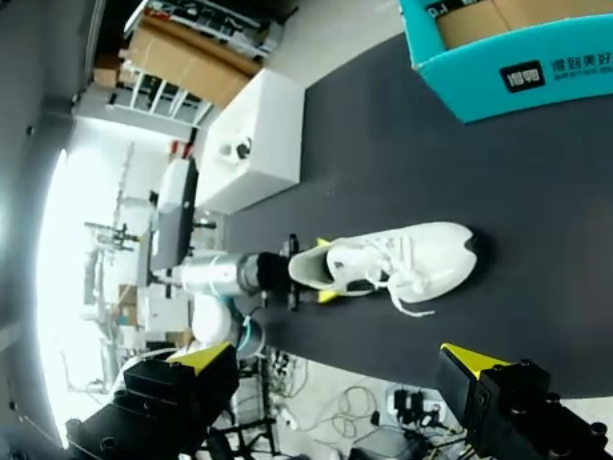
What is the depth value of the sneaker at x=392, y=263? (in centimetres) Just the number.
36.0

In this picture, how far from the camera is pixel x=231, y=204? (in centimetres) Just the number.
84.8

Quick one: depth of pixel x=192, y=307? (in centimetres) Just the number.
376.7

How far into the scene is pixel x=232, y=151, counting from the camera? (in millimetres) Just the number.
849

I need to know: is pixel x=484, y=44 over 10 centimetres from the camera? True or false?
True

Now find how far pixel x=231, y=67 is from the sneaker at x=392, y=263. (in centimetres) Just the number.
358.6

